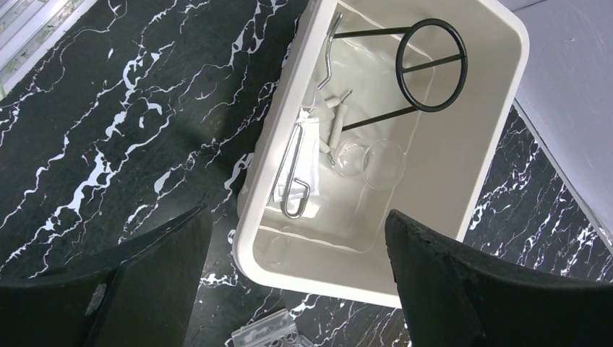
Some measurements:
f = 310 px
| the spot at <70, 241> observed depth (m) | 0.308 |
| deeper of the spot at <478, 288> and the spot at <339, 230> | spot at <339, 230> |
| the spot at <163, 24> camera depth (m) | 0.309 |
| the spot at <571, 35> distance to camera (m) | 0.391 |
